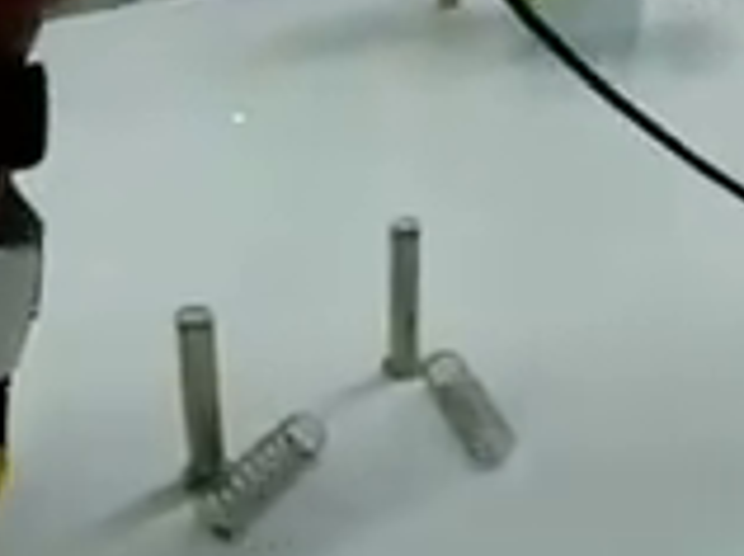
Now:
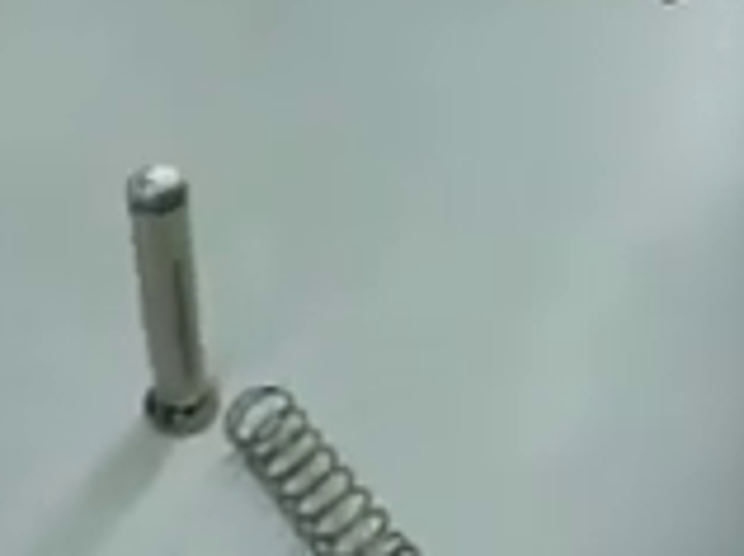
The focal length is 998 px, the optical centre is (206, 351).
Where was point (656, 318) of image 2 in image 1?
[711, 369]
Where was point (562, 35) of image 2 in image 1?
[728, 212]
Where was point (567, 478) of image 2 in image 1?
[616, 430]
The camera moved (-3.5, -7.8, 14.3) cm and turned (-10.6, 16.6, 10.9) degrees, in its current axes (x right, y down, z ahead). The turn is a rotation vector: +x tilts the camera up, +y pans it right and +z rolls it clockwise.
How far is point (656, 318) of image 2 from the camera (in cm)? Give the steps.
Same point in image 1: (711, 369)
Lens distortion: too large to triangulate
Estimated depth ≈ 23.2 cm
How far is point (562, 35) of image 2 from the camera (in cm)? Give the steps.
Same point in image 1: (728, 212)
Lens distortion: too large to triangulate
Estimated depth ≈ 36.8 cm
